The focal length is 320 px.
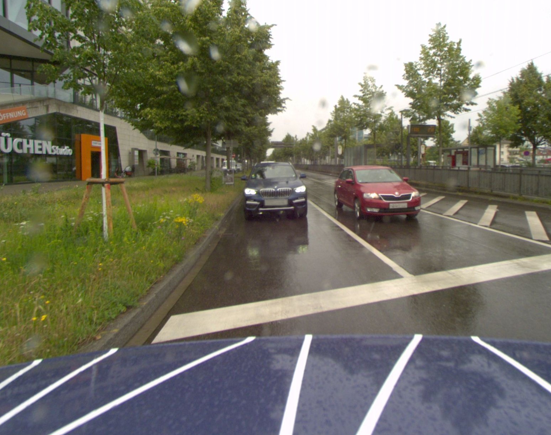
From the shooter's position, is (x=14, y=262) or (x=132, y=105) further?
(x=132, y=105)

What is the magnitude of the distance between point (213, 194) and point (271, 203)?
727 cm

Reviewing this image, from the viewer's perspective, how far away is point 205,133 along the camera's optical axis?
48.6 ft

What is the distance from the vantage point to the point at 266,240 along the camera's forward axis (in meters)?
7.49

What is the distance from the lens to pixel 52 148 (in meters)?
25.4

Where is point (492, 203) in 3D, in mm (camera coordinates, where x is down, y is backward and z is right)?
(-477, -10653, 7647)

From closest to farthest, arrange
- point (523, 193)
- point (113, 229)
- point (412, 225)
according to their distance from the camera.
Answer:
point (113, 229) → point (412, 225) → point (523, 193)

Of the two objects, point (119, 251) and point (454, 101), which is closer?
point (119, 251)

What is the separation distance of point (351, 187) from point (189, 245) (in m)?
5.21

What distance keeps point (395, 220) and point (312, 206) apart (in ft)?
14.6

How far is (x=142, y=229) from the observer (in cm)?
667

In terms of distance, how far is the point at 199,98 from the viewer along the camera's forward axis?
1372 centimetres

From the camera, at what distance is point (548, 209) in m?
8.80

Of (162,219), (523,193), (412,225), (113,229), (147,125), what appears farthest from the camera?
(147,125)

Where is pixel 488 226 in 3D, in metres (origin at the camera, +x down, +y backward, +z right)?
(0.24, -7.56, 5.28)

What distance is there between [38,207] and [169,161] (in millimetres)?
43765

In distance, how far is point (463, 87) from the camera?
44.6 feet

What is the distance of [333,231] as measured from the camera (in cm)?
806

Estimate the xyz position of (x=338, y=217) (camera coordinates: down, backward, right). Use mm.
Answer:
(-33, -9950, 2013)

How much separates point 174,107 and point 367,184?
8.58 meters

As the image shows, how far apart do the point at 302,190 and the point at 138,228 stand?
4579 mm

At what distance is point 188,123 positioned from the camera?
1287 centimetres

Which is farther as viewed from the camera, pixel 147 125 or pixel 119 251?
pixel 147 125
